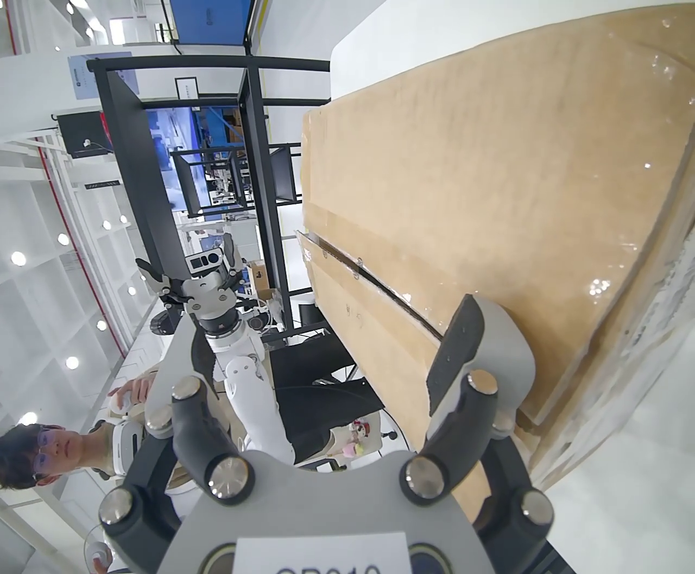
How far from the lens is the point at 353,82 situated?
1.570 ft

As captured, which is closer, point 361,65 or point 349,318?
point 349,318

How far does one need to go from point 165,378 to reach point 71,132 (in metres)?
3.795

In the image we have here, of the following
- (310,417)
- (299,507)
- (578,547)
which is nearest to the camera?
(299,507)

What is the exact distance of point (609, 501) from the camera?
0.696 ft

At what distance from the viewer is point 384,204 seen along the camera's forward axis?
0.156 meters

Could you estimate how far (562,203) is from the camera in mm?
70

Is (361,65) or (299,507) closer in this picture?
(299,507)

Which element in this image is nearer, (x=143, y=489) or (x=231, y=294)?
(x=143, y=489)

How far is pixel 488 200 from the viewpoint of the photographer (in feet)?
0.304

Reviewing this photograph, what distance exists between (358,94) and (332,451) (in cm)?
128.8

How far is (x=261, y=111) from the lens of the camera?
2.073ft

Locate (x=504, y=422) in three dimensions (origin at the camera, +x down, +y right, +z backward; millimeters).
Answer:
(40, 48, -75)

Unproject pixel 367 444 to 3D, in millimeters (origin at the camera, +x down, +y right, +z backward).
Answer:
(727, 123, -1193)

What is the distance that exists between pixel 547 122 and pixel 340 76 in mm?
590

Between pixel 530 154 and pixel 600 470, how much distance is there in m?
0.311

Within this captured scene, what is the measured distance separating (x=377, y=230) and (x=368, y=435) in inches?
49.01

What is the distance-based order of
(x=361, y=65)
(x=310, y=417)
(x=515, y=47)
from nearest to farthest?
(x=515, y=47), (x=361, y=65), (x=310, y=417)

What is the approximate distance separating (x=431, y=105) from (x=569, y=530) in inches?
16.70

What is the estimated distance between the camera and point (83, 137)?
2435 mm

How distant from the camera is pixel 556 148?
0.069 meters

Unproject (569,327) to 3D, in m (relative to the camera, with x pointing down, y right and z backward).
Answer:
(0.013, 0.067, -0.074)

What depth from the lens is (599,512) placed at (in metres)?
0.221
